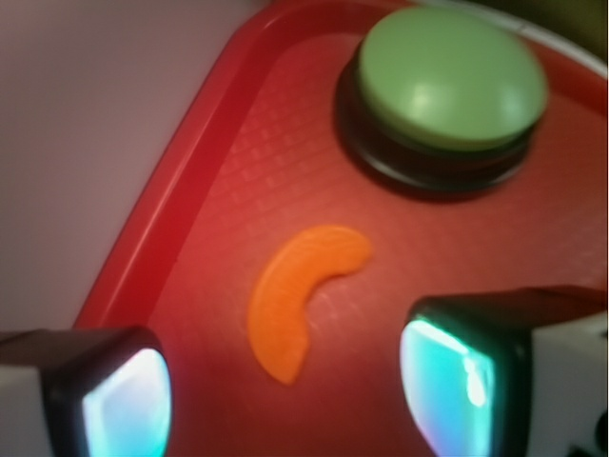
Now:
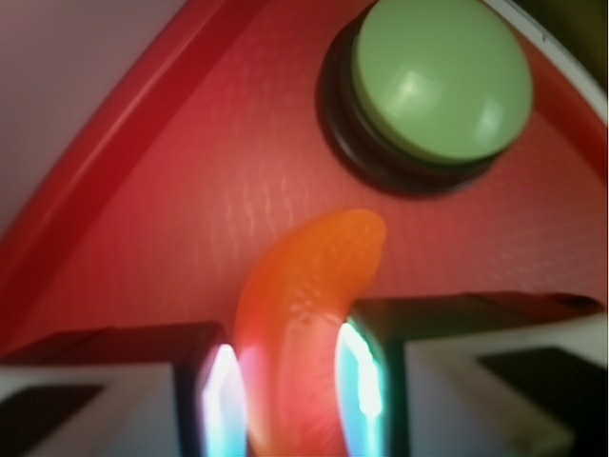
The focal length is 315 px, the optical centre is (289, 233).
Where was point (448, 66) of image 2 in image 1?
[453, 66]
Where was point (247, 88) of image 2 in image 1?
[271, 147]
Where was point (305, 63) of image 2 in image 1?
[317, 112]
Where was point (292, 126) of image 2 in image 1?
[322, 168]
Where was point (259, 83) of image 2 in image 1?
[280, 140]
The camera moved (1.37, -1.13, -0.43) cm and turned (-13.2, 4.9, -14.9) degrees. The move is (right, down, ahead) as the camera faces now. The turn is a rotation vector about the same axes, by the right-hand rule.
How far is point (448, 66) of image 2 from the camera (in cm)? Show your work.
Same point in image 1: (453, 66)
Lens distortion: too large to triangulate
Depth ~ 11.1 cm
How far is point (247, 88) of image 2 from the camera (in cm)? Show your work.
Same point in image 1: (271, 147)
Lens distortion: small
Corrected for the turn = (271, 147) rotated by (13.2, -4.9, 14.9) degrees = (276, 56)
Disparity in y = 56 - 88 = -32 px
Pixels from centre = 56 - 233 = -177 px
Depth = (focal length * move down - pixels from centre * move ahead) / disparity = (315 * (-1.13) - (-177) * (-0.43)) / (-32) = (-355.95 - 76.11) / (-32) = -432.06 / (-32) = 13.5 cm
